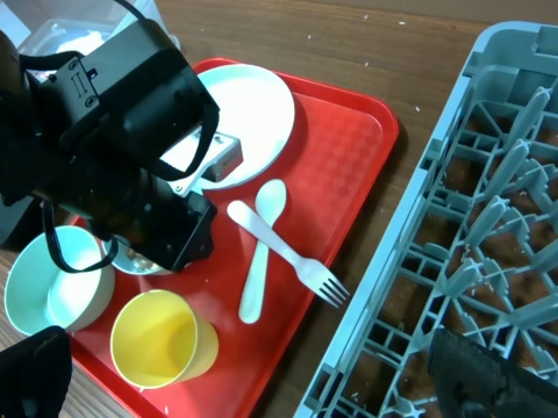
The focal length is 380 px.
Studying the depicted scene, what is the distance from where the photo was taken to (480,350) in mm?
82

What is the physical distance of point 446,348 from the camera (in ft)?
0.30

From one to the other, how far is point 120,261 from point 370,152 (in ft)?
0.95

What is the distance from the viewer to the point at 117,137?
0.690 feet

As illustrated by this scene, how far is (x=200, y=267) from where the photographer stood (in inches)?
15.73

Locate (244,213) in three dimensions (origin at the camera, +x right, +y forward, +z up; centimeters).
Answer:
(-3.8, 40.4, -0.4)

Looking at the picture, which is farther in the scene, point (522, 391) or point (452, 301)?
point (452, 301)

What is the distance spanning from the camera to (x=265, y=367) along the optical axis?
346mm

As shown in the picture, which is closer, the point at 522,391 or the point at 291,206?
the point at 522,391

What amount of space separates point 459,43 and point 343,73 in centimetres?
13.8

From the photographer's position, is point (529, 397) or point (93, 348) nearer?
point (529, 397)

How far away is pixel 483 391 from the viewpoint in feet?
0.26

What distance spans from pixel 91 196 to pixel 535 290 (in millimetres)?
357

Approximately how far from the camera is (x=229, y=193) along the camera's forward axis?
1.414ft

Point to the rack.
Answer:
(509,209)

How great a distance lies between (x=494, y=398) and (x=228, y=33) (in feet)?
1.89

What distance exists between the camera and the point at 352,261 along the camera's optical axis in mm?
376

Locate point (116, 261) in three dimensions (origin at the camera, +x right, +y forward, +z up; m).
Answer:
(-0.167, 0.376, -0.055)
